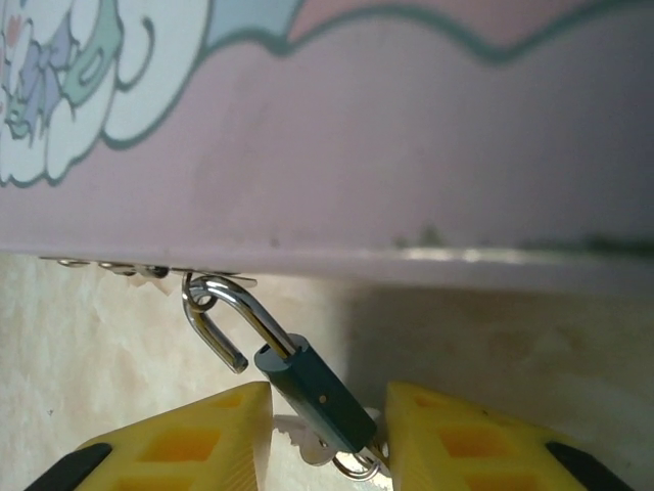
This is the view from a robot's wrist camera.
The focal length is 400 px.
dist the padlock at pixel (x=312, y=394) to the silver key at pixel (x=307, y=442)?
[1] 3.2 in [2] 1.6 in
2
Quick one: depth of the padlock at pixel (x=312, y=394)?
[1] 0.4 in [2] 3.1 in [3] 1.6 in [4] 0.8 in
2
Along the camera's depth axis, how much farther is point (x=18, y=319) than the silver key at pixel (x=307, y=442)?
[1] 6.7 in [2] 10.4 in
1
